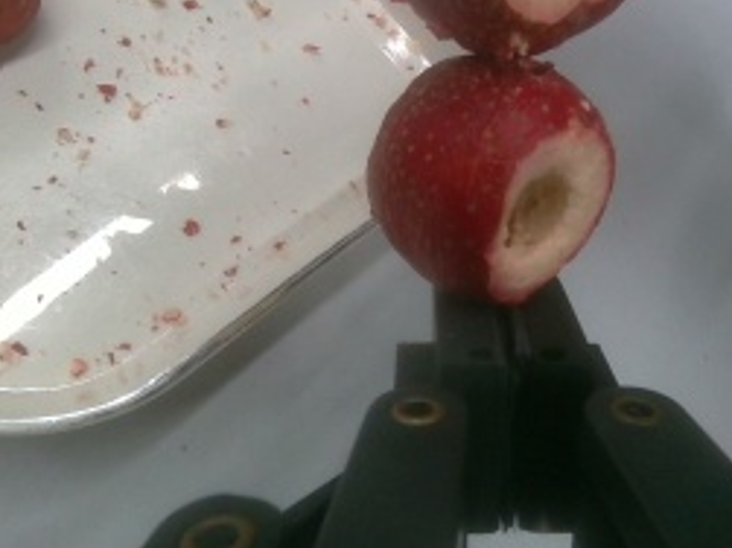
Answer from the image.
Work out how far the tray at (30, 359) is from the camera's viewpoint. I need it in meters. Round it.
0.11 meters
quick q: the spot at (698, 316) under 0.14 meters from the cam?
no
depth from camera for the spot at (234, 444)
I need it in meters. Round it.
0.12 meters
